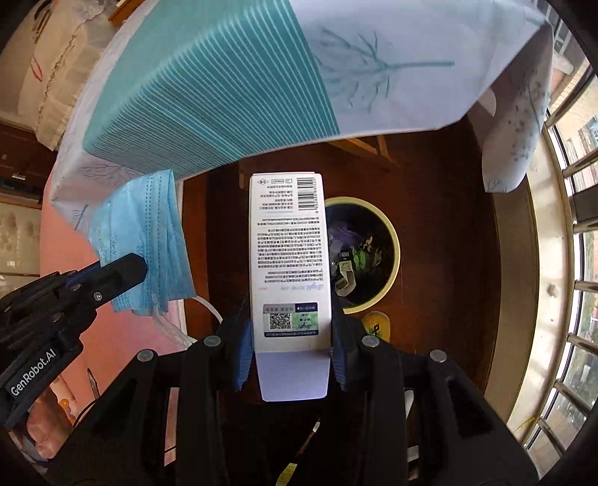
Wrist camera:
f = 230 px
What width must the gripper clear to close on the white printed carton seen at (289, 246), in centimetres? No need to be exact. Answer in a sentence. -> The span of the white printed carton seen at (289, 246) from edge to edge is 4 cm.
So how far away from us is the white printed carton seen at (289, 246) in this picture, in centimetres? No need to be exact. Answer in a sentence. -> The camera sees the white printed carton seen at (289, 246) at a depth of 11 cm.
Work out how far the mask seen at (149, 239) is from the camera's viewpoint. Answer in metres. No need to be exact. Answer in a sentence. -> From where the picture was taken, the mask seen at (149, 239) is about 0.12 m away.
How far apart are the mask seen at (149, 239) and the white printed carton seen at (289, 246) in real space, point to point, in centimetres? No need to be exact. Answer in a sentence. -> The segment joining the mask seen at (149, 239) and the white printed carton seen at (289, 246) has a length of 9 cm.
